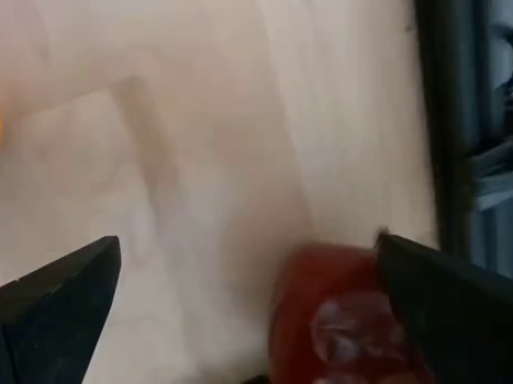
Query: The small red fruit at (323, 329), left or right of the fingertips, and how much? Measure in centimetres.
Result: Approximately 2.4 centimetres right.
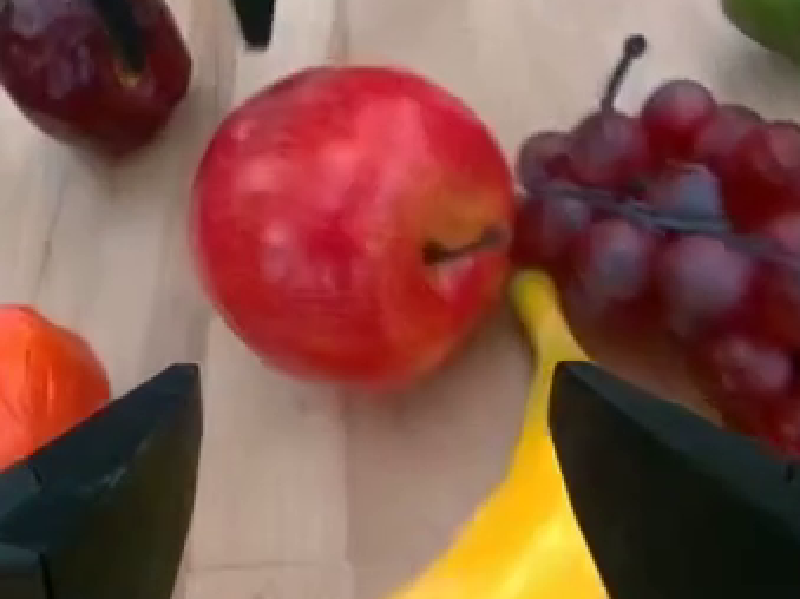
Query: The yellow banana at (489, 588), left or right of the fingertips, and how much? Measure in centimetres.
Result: Approximately 2.6 centimetres right.
